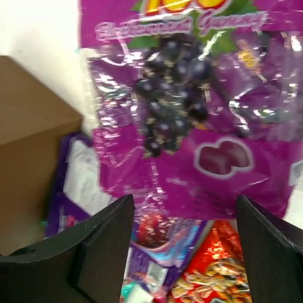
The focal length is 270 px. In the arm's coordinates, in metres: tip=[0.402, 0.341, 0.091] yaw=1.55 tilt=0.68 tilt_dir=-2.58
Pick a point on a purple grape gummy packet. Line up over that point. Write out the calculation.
Purple grape gummy packet: pixel (195, 124)
Spot straight below the gripper: (198, 188)
Gap right in the image ≈ -0.001 m
Gap up in the image ≈ 0.041 m
Image right, in the arm's axes = (cos(yaw), sin(yaw)) = (cos(1.55), sin(1.55)) = (0.021, 1.000)
Image up, in the arm's axes = (-sin(yaw), cos(yaw)) = (-1.000, 0.021)
Move = gap right × image right + gap up × image up = -0.001 × (0.021, 1.000) + 0.041 × (-1.000, 0.021) = (-0.041, 0.000) m
Goal = tip + move = (0.402, 0.341) + (-0.041, 0.000) = (0.361, 0.341) m
Distance to move = √((-0.041)² + 0.000²) = 0.041 m
Lined up to begin with (within 0.02 m)? 0.041 ≥ 0.02, so no
